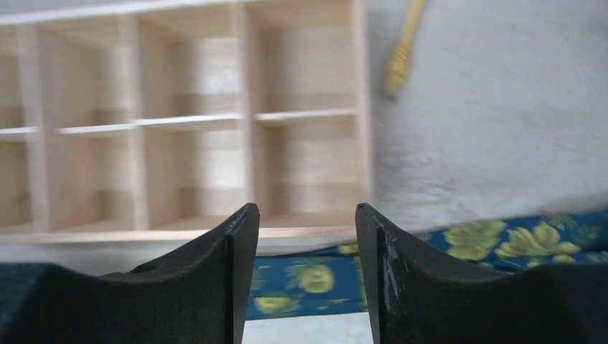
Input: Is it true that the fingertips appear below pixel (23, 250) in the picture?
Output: No.
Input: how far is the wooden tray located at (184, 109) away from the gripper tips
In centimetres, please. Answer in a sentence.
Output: The gap between the jaw tips and the wooden tray is about 16.7cm.
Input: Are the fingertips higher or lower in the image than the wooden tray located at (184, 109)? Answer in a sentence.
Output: In the image, the fingertips appear lower than the wooden tray located at (184, 109).
